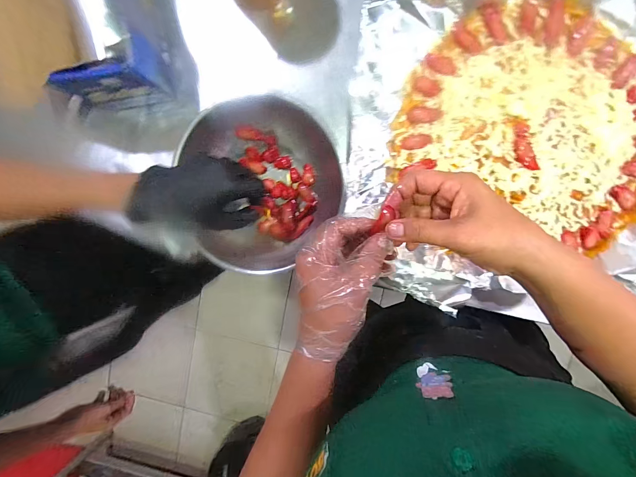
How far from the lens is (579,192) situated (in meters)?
0.366

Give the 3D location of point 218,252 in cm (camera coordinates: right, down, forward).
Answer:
(-13.1, 1.8, 39.6)

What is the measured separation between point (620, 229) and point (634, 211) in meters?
0.025

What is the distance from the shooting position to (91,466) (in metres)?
1.335

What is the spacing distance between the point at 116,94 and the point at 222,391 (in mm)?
1556

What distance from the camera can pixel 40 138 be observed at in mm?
457

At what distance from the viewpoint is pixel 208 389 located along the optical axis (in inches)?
61.17

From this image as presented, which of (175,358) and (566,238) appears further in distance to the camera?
(175,358)

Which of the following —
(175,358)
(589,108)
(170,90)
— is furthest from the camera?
(175,358)

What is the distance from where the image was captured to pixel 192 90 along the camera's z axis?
459 millimetres

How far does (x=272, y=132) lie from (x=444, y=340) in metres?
0.359

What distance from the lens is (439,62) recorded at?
0.372 meters

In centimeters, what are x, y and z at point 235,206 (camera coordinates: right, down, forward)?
(-11.3, -4.4, 41.3)

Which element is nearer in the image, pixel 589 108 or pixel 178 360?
pixel 589 108

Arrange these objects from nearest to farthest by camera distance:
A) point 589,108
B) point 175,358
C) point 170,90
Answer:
point 589,108
point 170,90
point 175,358

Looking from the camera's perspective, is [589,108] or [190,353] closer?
[589,108]

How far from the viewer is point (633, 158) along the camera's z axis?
0.359m

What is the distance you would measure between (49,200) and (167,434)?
1473mm

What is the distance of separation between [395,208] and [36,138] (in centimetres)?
55.0

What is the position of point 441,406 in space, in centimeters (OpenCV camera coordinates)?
(8.2, 11.3, 20.3)

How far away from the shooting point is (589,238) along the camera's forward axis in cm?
37.6

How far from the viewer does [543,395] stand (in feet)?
0.647

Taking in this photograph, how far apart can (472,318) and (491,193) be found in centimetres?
24.0
